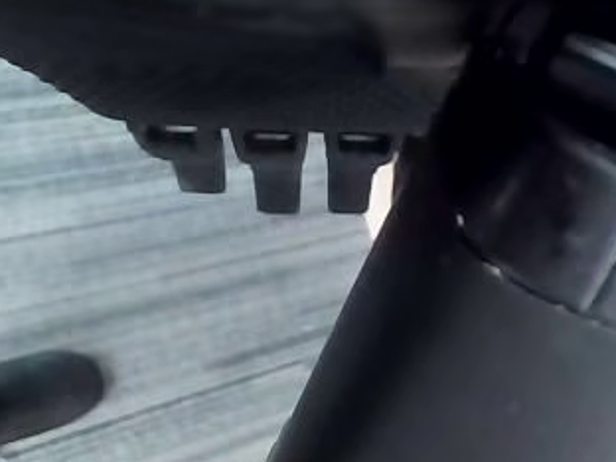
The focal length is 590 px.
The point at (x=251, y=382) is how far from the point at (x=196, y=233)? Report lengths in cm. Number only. 16.3
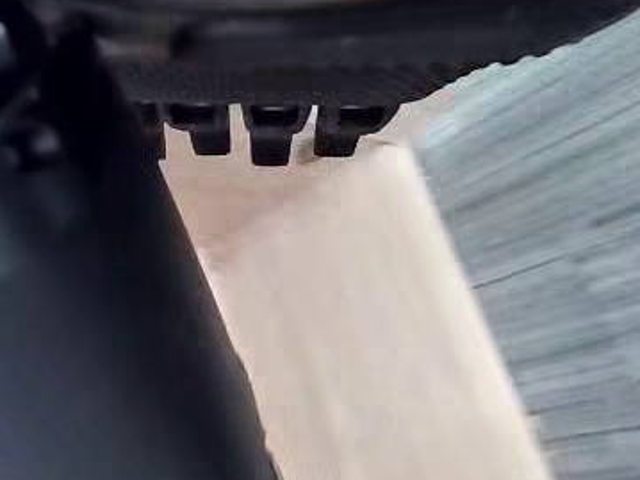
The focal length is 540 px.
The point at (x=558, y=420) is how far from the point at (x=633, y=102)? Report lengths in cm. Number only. 35.1
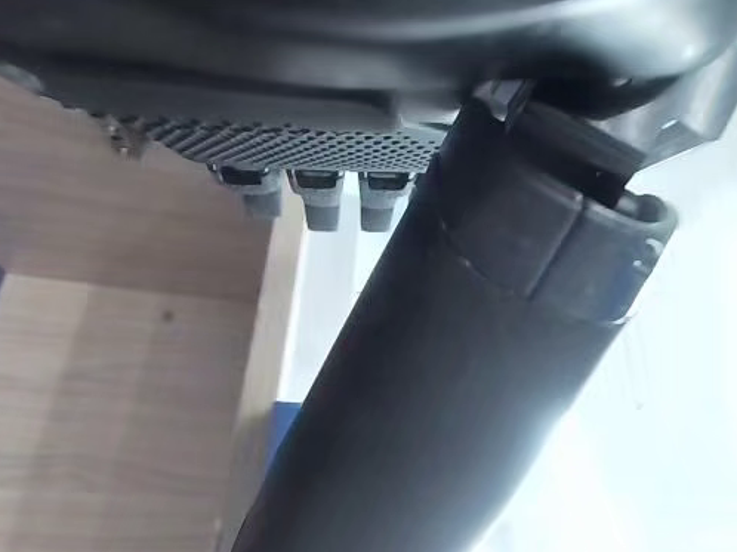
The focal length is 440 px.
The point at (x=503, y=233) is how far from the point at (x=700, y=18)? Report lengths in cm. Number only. 2.7
